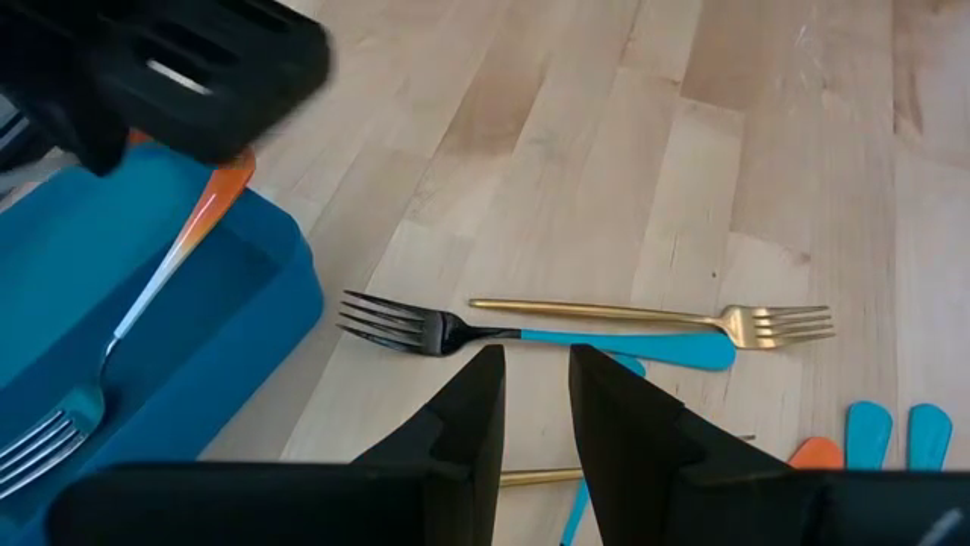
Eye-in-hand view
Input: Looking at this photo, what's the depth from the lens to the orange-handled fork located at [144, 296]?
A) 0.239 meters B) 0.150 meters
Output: A) 0.239 meters
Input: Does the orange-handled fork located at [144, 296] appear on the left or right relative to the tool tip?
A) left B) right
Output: A) left
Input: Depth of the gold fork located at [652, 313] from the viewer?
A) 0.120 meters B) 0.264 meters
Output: B) 0.264 meters
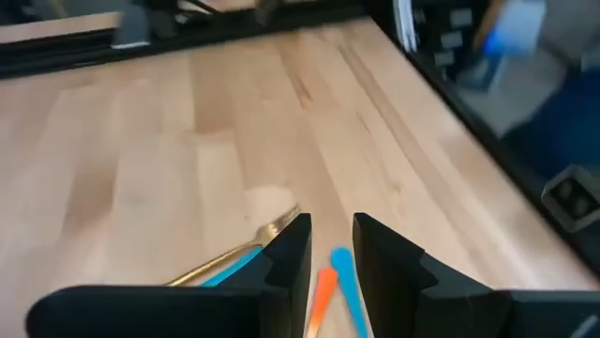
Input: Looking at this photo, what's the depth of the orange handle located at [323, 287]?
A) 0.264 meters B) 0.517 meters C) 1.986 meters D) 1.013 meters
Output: A) 0.264 meters
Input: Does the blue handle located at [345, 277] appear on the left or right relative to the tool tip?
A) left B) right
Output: B) right
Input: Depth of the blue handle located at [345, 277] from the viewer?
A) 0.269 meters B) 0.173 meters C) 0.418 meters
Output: A) 0.269 meters
